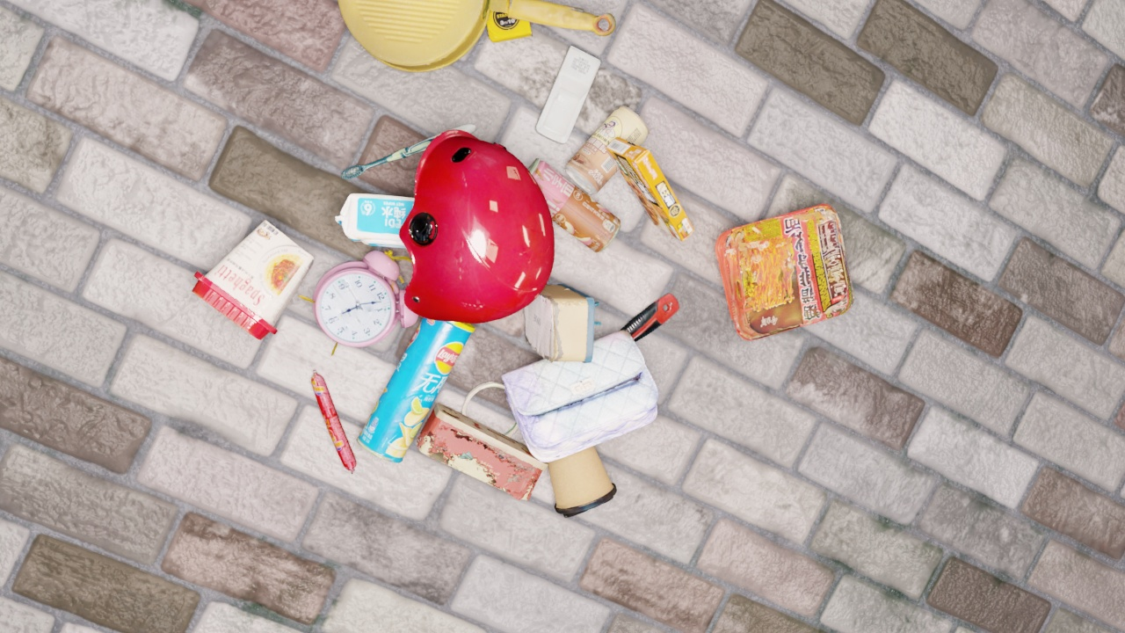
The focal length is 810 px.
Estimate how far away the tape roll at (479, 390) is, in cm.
114.5
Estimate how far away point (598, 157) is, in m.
1.073
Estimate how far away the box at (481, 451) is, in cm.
109.4
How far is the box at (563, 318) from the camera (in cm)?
105.8
